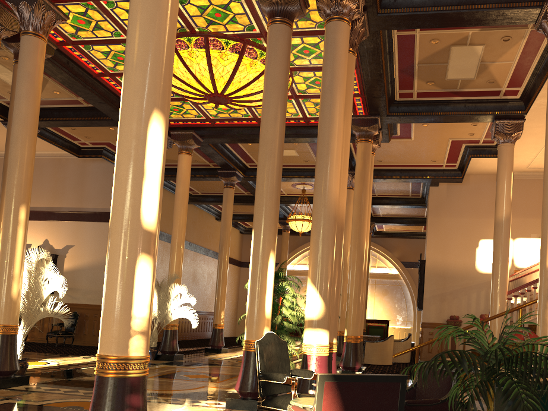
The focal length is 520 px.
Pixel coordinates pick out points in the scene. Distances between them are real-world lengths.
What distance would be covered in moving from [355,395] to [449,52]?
319 inches

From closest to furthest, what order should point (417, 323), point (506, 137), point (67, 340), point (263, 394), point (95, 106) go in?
1. point (263, 394)
2. point (506, 137)
3. point (95, 106)
4. point (67, 340)
5. point (417, 323)

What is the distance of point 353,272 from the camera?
1141 cm

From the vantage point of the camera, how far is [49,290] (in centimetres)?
847

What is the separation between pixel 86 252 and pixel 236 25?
10508mm

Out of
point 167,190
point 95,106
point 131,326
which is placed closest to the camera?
point 131,326

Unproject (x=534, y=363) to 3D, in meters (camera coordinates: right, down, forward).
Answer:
(1.53, 0.91, 2.80)

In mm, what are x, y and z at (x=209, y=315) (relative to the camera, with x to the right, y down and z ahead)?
(-3131, 5430, 25507)

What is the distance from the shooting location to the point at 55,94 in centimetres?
1330

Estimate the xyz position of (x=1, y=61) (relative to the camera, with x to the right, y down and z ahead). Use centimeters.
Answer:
(-563, -288, 1183)

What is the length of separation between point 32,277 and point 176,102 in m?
5.90

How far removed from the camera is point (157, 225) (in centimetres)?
390

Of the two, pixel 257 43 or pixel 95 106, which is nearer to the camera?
pixel 257 43

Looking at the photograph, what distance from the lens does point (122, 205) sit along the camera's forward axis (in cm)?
380

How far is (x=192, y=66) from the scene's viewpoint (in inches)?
405

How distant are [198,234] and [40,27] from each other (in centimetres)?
1591

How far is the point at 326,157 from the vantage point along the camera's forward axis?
7.12 m

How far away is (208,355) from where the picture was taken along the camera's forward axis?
591 inches

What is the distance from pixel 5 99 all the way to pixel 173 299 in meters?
6.40

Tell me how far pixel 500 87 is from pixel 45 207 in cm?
1440

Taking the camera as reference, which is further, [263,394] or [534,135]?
[534,135]

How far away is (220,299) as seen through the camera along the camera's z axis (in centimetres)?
1651

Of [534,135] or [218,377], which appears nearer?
[218,377]
